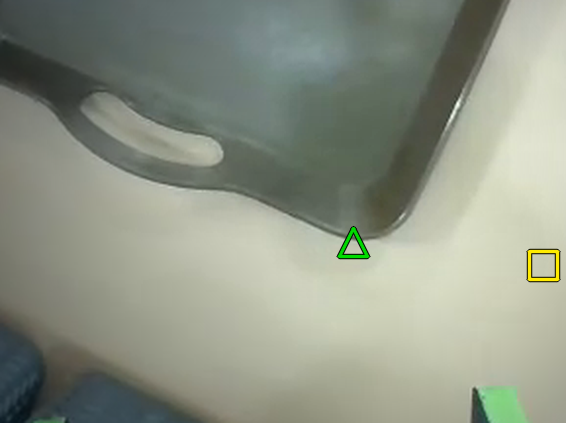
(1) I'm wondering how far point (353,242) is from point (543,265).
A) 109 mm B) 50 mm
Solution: A)
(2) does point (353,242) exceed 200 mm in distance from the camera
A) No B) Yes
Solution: B)
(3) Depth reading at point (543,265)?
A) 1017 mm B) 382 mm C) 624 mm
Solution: B)
